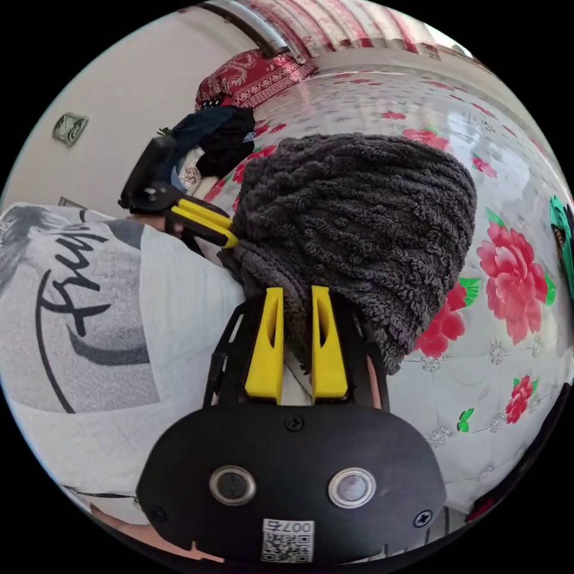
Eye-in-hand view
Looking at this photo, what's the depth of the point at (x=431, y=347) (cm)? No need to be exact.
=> 17 centimetres
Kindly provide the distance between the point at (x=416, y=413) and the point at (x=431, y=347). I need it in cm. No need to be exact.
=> 10 centimetres
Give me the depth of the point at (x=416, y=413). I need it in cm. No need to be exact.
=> 15 centimetres
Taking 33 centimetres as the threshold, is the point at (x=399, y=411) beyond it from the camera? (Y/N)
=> N
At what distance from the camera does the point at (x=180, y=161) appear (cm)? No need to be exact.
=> 57 centimetres
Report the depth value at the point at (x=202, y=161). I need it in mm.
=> 549 millimetres
